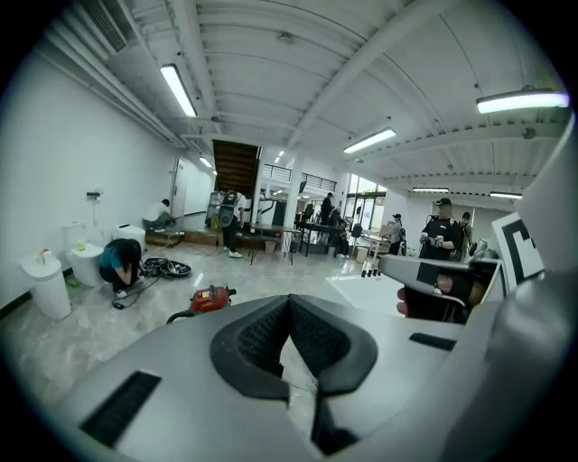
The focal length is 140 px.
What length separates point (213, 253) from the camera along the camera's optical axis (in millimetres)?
2674

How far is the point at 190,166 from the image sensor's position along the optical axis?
13.877ft

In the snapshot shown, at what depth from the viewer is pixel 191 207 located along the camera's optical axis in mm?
4596

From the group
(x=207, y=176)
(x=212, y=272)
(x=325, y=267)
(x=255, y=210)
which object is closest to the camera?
(x=212, y=272)

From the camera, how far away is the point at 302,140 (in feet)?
9.78

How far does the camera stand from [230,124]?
250.7cm

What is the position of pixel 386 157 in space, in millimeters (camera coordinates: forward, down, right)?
(2482, -1577, 2215)

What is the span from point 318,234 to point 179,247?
138.65 inches

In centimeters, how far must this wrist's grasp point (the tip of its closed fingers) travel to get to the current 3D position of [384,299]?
126.1

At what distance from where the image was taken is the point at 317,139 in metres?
2.83

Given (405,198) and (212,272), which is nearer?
(212,272)

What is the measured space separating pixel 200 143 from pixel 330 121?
11.022 ft

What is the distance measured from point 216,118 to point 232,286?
2695 mm

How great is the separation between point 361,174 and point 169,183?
5873 mm

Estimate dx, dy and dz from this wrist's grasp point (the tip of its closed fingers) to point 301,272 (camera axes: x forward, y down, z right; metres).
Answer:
(2.460, 0.814, 0.259)

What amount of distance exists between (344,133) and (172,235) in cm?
433.0

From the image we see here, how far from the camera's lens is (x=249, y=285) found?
6.067 feet

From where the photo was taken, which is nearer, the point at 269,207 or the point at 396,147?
the point at 396,147

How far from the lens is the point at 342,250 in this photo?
12.853 ft

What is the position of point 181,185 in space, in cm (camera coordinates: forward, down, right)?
(388.6, -144.3, -363.7)

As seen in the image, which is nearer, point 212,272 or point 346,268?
point 212,272

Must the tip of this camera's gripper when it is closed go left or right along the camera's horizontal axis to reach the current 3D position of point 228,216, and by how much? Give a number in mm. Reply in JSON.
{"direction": "left", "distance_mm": 1114}

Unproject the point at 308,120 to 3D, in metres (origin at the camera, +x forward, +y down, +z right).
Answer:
(1.986, -1.846, 0.361)

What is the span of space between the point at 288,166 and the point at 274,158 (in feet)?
1.73

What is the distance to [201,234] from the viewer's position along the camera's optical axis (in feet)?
9.69

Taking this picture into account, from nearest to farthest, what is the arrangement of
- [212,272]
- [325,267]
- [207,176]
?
[212,272]
[325,267]
[207,176]

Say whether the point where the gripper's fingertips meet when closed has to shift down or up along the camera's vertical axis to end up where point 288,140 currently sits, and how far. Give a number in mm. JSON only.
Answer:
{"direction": "up", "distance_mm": 2182}
